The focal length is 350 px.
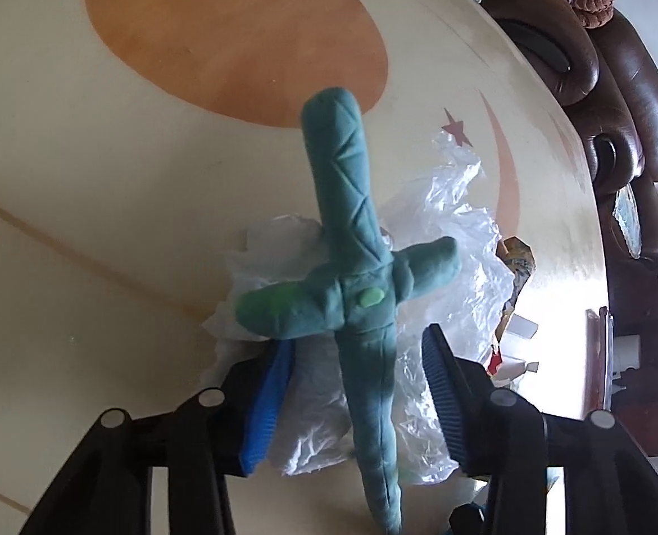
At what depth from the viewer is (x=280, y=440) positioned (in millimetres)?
101

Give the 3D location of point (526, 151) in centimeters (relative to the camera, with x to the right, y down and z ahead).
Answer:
(22.2, -13.0, 32.8)

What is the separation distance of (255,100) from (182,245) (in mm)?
78

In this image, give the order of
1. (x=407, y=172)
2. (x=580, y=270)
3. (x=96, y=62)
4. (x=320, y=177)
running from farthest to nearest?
1. (x=580, y=270)
2. (x=407, y=172)
3. (x=96, y=62)
4. (x=320, y=177)

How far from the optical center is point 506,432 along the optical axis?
62 mm

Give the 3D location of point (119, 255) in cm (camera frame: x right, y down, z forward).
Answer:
(-7.5, -0.3, 10.6)

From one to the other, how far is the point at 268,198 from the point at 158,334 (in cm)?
7.2

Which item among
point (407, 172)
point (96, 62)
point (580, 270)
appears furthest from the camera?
point (580, 270)

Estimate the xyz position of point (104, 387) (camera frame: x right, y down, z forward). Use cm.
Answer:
(-7.7, 4.2, 9.5)

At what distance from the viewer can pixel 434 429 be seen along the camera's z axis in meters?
0.122

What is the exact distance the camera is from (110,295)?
10.2 centimetres

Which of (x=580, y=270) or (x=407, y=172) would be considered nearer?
(x=407, y=172)

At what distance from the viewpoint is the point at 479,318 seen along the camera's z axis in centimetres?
12.9

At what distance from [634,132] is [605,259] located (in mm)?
879

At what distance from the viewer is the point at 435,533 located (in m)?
0.159

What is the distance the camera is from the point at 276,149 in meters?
0.150

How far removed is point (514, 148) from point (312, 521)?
361 mm

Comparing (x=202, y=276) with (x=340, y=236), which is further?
(x=202, y=276)

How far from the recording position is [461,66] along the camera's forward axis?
0.280 metres

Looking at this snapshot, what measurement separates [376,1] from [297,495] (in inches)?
13.37

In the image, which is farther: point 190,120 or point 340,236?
point 190,120

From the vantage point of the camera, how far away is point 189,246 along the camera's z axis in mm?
121

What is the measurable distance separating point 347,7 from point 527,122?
287 mm
